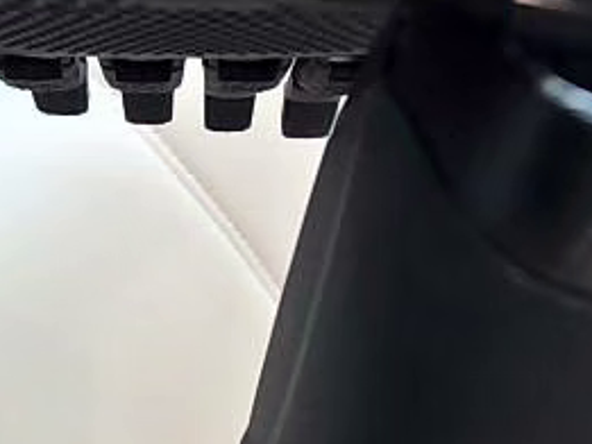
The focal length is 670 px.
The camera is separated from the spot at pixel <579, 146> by 5.3 centimeters.
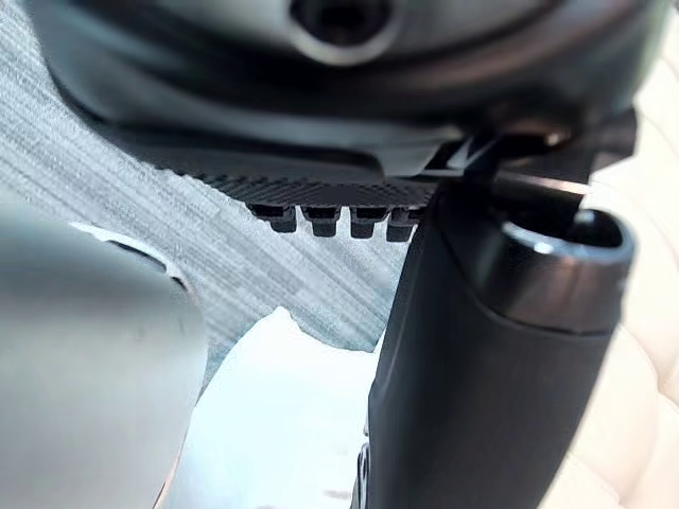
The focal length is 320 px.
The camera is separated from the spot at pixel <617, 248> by 4.7 centimeters.
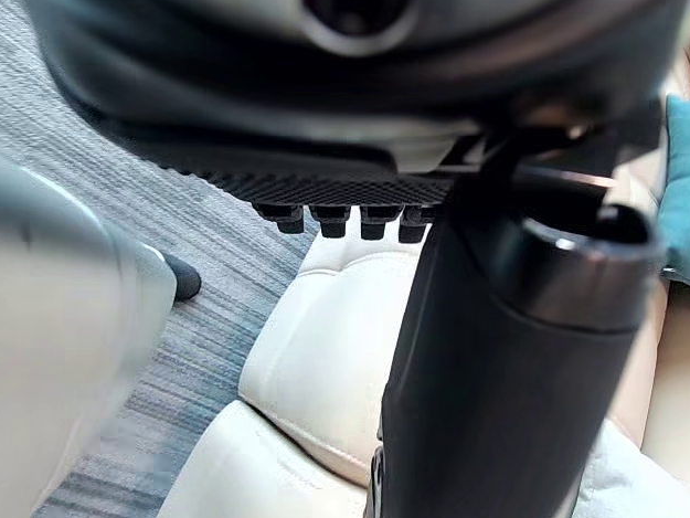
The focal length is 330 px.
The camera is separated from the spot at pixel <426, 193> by 6.7 centimeters.
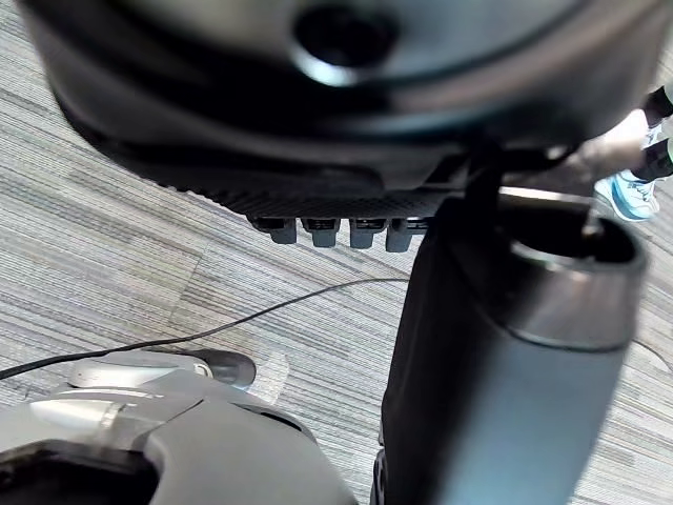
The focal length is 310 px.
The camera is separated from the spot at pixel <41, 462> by 6.6 centimeters.
